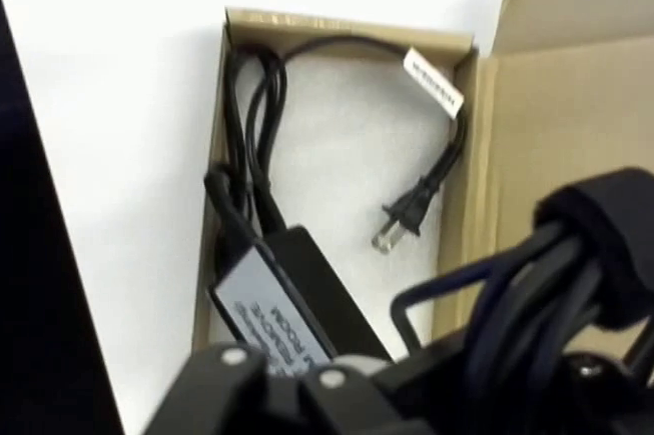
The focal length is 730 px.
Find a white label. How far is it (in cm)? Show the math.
Location: (418, 66)
Opposite edges: (407, 55), (459, 108)
Apparent size = sqrt((459 - 407)^2 + (108 - 55)^2) = 74 px
True size ≈ 3.9 cm
Depth = focal length * true size / apparent size = 730 * 3.9 / 74 = 38.5 cm
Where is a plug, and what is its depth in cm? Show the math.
Location: (405, 211)
Opposite edges: (388, 253), (416, 183)
Apparent size = sqrt((416 - 388)^2 + (253 - 183)^2) = 75 px
True size ≈ 4.1 cm
Depth = focal length * true size / apparent size = 730 * 4.1 / 75 = 39.9 cm
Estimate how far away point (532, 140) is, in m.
0.35
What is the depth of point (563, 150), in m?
0.34
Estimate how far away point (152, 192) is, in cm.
39.1
